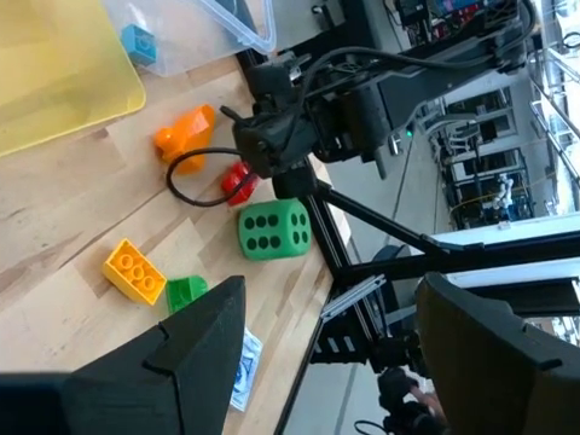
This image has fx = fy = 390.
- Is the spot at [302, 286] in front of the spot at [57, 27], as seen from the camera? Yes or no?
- no
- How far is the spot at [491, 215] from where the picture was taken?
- Close to 4.92 meters.
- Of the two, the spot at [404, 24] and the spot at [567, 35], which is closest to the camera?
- the spot at [404, 24]
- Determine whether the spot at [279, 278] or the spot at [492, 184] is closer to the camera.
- The spot at [279, 278] is closer to the camera.
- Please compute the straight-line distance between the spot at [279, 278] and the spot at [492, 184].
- It's about 4.96 meters.
